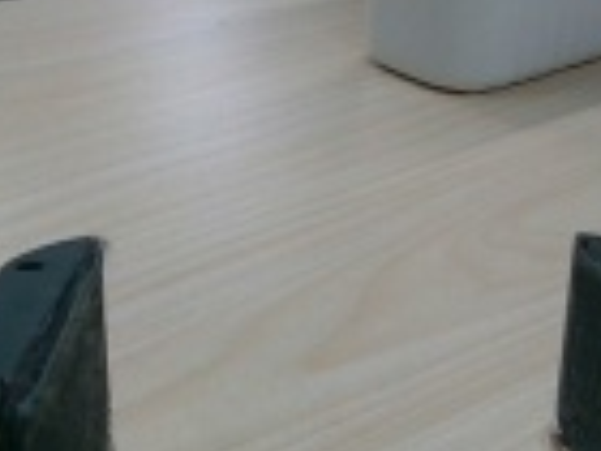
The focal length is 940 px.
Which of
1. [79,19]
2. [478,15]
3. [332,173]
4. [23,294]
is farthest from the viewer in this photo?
[79,19]

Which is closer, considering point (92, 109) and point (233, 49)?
point (92, 109)

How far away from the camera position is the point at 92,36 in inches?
16.92

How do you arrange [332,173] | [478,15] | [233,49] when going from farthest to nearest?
[233,49] → [478,15] → [332,173]

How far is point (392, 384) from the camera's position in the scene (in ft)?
0.674

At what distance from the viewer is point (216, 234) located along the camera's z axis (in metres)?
0.264

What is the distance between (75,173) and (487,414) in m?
0.163

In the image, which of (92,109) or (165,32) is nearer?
(92,109)

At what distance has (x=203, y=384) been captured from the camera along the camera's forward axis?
20.5cm

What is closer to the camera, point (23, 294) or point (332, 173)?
point (23, 294)

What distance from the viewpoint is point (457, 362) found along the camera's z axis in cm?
21.3

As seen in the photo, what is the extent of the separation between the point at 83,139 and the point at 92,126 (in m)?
0.012

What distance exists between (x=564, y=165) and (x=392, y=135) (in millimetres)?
58

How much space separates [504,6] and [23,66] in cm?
20.0

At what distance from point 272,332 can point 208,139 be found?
11.7 cm

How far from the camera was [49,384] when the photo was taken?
77mm

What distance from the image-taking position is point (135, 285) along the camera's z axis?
24.2 cm

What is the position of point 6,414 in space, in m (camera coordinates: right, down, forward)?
(-0.022, 0.014, 0.069)

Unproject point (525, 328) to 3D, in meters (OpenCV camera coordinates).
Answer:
(0.053, 0.025, 0.224)

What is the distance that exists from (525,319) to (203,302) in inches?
3.11

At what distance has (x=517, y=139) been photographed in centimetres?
32.1

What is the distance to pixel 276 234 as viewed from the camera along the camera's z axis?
10.40 inches

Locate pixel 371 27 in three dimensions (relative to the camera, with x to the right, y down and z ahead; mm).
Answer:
(28, -79, 375)
